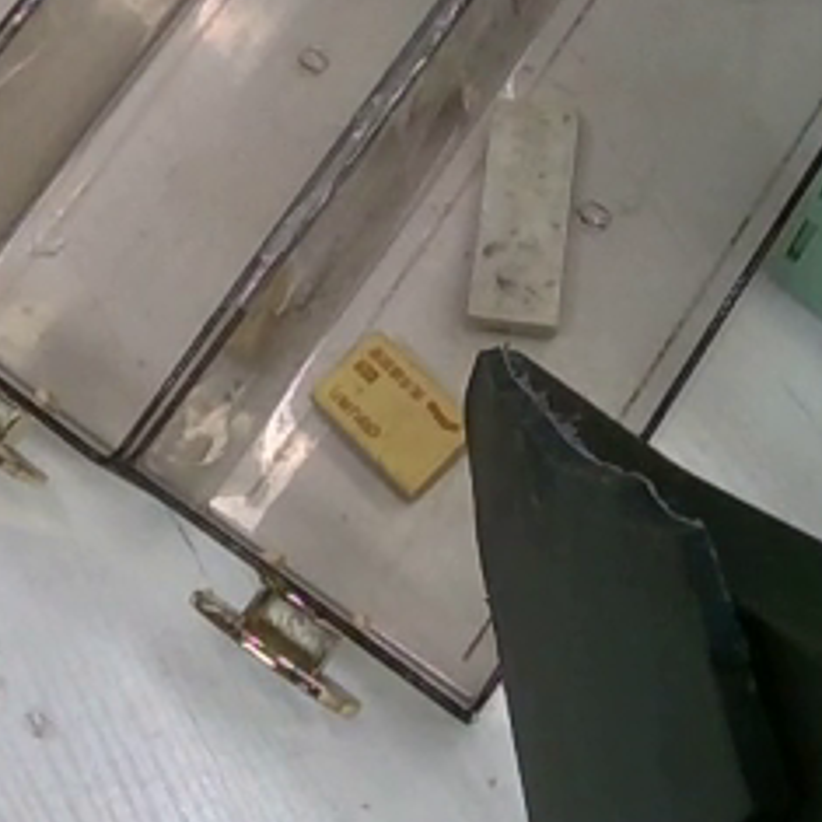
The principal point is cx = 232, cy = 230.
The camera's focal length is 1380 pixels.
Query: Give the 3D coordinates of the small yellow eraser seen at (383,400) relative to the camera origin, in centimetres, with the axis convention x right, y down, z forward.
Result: (3.3, 3.7, 30.3)
